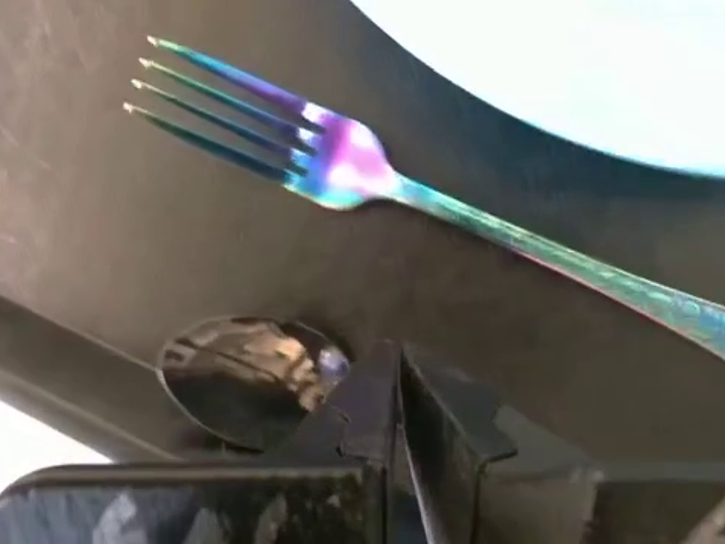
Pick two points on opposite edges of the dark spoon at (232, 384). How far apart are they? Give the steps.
True span: about 3.7 cm
Edges: (195, 422), (294, 323)
Apparent span = sqrt((294 - 195)^2 + (422 - 323)^2) = 140 px
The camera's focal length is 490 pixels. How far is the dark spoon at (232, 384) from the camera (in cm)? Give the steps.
Distance from the camera = focal length * true span / apparent span = 490 * 3.7 / 140 = 12.9 cm
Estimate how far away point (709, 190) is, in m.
0.126
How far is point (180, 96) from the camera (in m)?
0.151
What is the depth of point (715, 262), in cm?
12.6
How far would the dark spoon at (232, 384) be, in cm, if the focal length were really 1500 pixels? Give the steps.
Distance from the camera = focal length * true span / apparent span = 1500 * 3.7 / 140 = 39.6 cm
